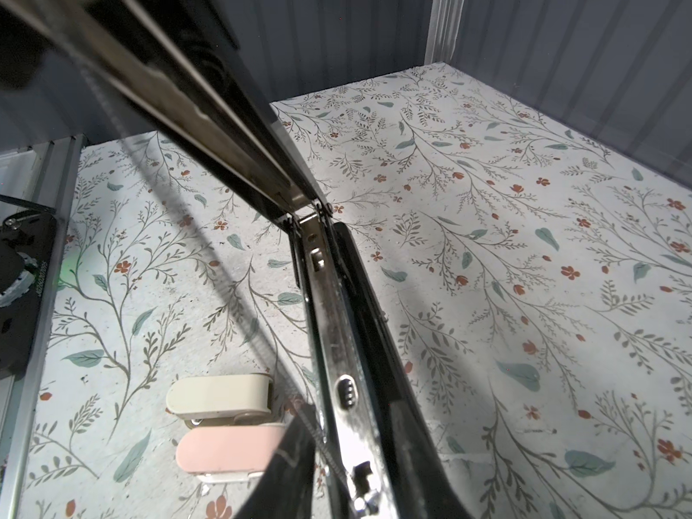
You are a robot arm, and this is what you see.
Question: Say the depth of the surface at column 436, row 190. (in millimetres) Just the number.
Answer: 373

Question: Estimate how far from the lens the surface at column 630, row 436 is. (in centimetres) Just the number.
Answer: 20.3

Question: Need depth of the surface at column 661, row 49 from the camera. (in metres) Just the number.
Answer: 0.366

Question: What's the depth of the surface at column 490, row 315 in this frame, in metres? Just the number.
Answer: 0.264

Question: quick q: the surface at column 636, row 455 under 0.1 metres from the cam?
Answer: No.

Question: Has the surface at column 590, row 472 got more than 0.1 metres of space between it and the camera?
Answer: Yes.

